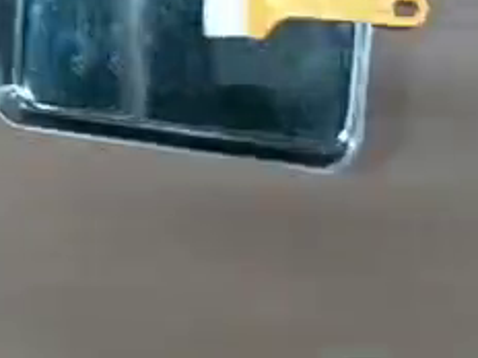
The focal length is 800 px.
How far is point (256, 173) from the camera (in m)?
0.525
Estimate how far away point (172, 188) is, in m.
0.550
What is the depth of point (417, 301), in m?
0.493
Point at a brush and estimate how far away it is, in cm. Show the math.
Pixel: (246, 3)
Edge pixels: (202, 3), (427, 3)
Size in the image = 427 − 202 = 225 px
Actual size ≈ 14.3 cm
Depth = focal length × actual size ÷ size in the image = 800 × 14.3 ÷ 225 = 50.8 cm
